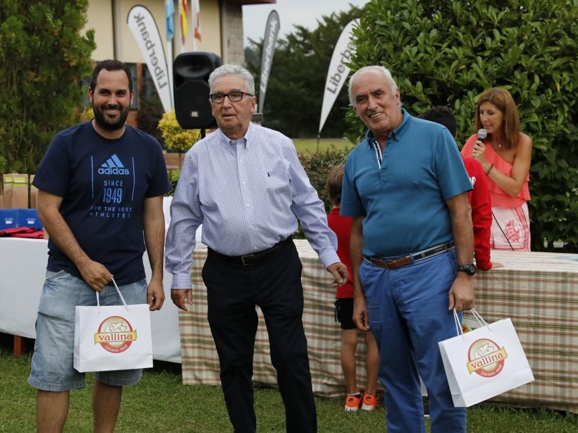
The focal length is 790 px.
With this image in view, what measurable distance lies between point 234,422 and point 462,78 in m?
2.76

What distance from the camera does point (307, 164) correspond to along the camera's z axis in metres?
7.77

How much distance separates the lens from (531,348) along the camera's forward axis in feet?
13.6

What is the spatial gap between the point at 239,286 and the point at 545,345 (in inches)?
66.4

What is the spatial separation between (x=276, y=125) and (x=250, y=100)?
43886 mm

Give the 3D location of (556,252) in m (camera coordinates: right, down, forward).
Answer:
(1.79, 0.24, 5.33)

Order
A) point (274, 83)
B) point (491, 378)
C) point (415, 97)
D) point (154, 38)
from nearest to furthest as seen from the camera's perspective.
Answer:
point (491, 378)
point (415, 97)
point (154, 38)
point (274, 83)

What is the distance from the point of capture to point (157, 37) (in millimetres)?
16288

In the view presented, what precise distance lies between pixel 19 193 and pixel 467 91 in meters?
3.72

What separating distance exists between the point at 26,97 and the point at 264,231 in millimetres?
5089

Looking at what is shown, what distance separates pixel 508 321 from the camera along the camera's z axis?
123 inches

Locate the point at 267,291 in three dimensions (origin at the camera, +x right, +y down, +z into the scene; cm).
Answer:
(-10, 33, 353)

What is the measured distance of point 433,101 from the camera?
17.7 ft

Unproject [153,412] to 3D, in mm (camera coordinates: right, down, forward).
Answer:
(-791, 1149, 4622)

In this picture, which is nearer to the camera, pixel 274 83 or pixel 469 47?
pixel 469 47

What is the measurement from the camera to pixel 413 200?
3.14m

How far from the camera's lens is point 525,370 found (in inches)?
123

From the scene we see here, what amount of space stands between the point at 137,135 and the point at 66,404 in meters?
1.18

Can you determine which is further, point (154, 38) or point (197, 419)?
point (154, 38)

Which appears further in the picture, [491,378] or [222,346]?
[222,346]

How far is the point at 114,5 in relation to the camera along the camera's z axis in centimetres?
2052

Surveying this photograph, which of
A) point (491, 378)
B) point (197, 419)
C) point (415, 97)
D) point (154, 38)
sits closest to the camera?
point (491, 378)

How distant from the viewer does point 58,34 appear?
7.73 metres
